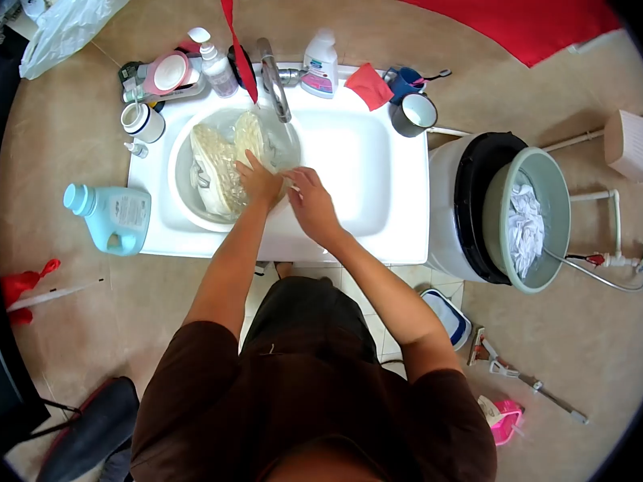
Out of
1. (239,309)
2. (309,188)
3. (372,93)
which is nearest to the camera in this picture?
(239,309)

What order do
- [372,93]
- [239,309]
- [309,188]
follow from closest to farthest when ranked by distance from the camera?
[239,309] → [309,188] → [372,93]

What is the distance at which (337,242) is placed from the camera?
15.33 inches

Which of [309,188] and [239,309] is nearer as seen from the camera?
[239,309]

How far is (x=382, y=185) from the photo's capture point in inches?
24.14

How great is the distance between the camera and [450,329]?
4.998 ft

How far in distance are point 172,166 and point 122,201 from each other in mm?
170

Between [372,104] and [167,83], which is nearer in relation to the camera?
[167,83]

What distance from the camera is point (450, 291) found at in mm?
1512

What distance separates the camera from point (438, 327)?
0.332 meters

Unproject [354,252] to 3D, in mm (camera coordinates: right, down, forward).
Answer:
(53, 18, 390)

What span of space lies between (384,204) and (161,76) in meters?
0.644

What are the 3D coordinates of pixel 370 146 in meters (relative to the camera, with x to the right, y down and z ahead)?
(0.136, -0.259, 0.634)

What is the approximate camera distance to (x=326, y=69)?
17.15 inches

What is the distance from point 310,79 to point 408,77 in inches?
9.52

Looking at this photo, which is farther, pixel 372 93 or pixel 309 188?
pixel 372 93

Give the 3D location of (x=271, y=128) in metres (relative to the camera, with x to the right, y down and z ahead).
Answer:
(-0.137, -0.315, 0.634)

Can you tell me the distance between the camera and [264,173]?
54.5 centimetres

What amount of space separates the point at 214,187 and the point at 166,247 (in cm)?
26.0

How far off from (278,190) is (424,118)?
1.430ft

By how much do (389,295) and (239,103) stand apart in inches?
22.50

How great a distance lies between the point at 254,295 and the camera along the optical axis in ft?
3.753

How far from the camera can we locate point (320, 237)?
1.281 ft
